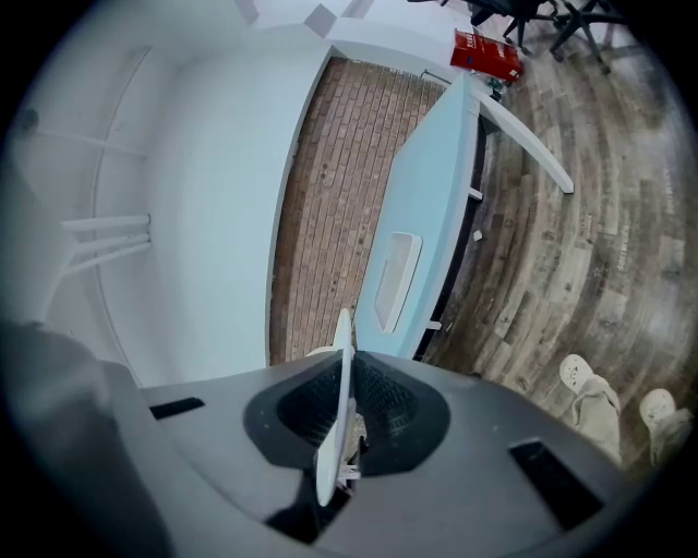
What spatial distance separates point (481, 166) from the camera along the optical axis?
1.038m

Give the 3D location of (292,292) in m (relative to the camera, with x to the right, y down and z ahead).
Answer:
(-0.469, 0.132, 1.283)

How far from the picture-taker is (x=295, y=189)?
1.077m

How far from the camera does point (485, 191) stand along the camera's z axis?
102.1cm

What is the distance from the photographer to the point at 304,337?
4.586ft

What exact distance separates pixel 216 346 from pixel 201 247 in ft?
3.100

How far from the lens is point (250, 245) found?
1039 millimetres

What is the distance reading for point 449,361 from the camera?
110.8 centimetres

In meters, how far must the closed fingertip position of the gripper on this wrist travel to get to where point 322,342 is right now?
1.441

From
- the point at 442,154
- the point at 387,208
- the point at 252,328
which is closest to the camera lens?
the point at 442,154

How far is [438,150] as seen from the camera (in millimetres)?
397

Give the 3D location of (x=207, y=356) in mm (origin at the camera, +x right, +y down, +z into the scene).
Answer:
(-1518, 857, 1318)

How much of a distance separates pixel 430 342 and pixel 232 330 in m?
1.804

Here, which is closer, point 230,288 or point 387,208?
point 387,208

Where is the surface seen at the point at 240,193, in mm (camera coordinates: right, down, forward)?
(-760, -570, 941)

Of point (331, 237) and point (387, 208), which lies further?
point (331, 237)

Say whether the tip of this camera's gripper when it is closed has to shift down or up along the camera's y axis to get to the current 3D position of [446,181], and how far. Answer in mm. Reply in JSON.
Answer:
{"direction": "up", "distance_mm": 293}

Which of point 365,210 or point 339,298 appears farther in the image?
point 339,298

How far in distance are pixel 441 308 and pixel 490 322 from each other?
1.677 feet

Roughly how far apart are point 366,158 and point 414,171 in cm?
62.9

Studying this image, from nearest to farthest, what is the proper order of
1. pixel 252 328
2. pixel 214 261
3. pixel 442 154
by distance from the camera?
pixel 442 154 < pixel 214 261 < pixel 252 328

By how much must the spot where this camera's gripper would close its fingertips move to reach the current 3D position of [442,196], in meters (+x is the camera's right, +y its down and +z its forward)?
(0.238, -0.255, 0.258)

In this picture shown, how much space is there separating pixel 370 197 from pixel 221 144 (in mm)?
1195

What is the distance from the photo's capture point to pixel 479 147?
0.996m

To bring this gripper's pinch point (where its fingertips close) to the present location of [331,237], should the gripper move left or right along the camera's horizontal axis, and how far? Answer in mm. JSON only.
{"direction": "left", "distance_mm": 139}

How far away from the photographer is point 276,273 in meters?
1.237

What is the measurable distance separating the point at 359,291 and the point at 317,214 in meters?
0.662
